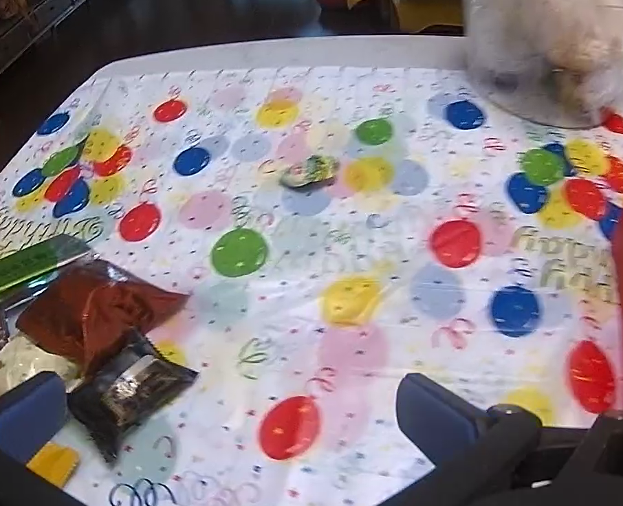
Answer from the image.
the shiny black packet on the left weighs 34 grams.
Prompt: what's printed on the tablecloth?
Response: it has colorful balloons, curly streamers and little confetti specks on a white background.

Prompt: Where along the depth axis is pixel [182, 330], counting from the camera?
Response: 0.350 m.

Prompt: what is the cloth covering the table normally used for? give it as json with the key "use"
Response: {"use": "covering and decorating a table at a party"}

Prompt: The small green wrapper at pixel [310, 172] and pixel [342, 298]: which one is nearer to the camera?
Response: Pixel [342, 298].

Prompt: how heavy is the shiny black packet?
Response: 34 grams

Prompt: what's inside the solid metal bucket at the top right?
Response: it's not a metal bucket, it's a see-through container with some pale stuff inside.

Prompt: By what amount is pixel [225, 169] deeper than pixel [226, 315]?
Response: 0.119 m.

